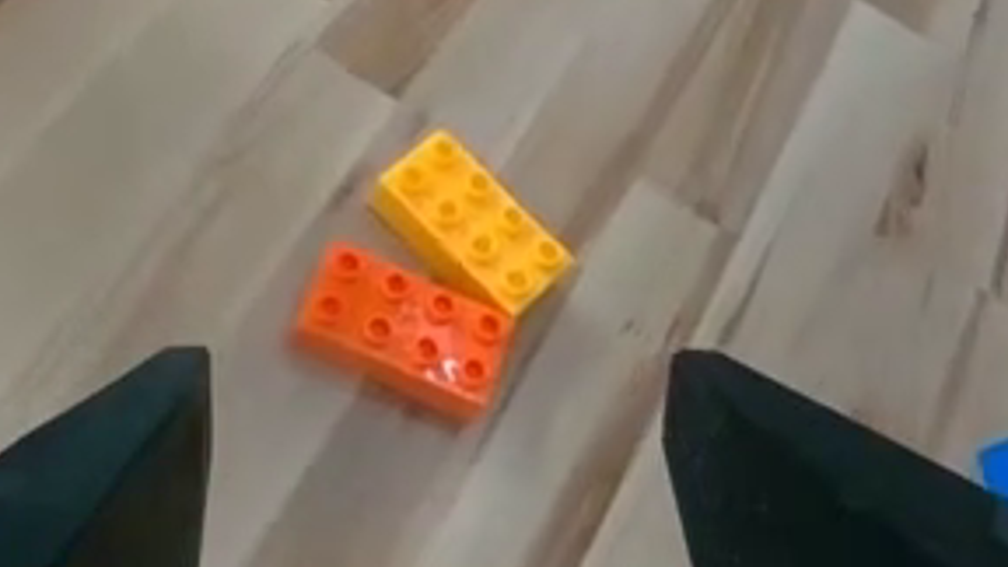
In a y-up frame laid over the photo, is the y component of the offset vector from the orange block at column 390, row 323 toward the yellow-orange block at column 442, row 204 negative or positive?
positive
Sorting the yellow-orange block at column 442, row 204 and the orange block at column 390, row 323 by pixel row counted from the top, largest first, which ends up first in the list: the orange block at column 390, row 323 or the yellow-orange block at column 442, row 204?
the orange block
